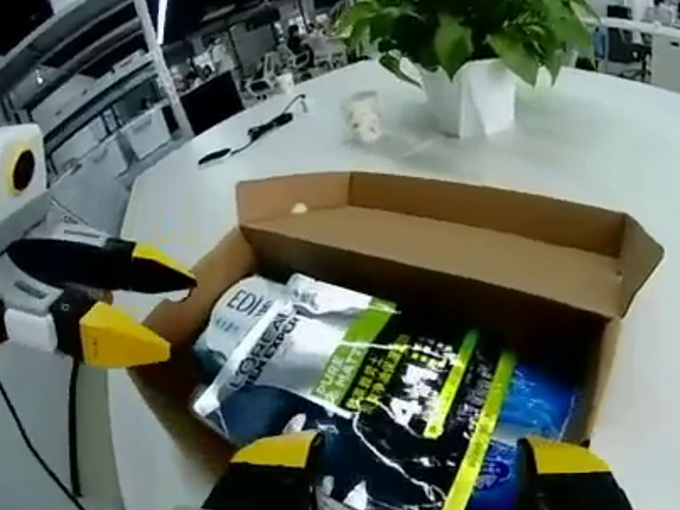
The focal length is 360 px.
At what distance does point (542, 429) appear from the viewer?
0.411ft

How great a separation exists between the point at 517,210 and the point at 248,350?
0.24 m

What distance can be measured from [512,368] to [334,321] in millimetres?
105

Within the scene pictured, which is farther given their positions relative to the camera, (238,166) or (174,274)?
(238,166)

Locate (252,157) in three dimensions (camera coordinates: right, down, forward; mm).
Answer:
(-204, -216, 768)

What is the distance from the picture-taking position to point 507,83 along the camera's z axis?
0.45m

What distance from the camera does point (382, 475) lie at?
0.13m

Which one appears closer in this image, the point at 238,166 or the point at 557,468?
the point at 557,468

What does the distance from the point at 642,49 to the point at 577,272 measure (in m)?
4.50

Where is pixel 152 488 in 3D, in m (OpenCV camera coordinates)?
(-0.175, 0.191, 0.227)

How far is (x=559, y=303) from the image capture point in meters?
0.14

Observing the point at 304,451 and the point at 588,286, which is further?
the point at 588,286

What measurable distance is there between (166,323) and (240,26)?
6732mm

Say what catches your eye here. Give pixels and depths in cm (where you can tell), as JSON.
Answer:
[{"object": "box", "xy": [436, 259]}, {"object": "potted plant", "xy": [458, 27], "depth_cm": 33.6}]

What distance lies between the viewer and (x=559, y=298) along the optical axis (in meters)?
0.14

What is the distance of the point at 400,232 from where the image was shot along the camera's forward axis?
0.950 ft

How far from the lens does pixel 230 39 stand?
5.35 metres

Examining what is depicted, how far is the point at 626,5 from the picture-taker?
8.682ft
